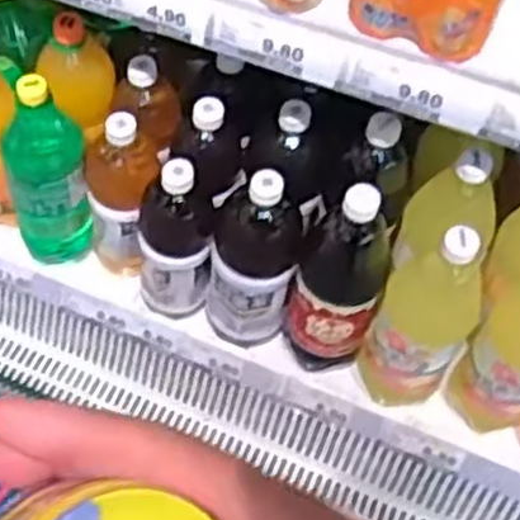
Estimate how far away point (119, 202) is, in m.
0.97
